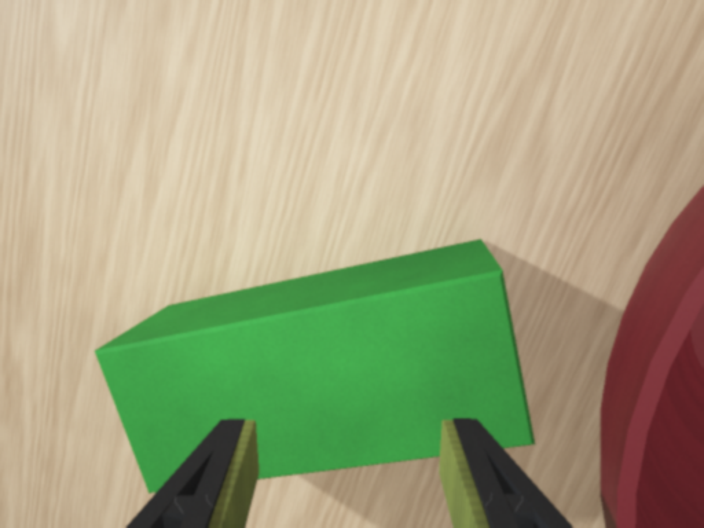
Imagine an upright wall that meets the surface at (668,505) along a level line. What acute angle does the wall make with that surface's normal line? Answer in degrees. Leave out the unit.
58
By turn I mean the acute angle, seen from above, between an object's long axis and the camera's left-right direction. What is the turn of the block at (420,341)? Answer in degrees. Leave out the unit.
14
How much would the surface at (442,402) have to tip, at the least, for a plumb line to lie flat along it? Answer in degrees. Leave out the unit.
90
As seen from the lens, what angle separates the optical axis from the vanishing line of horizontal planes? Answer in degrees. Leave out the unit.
74
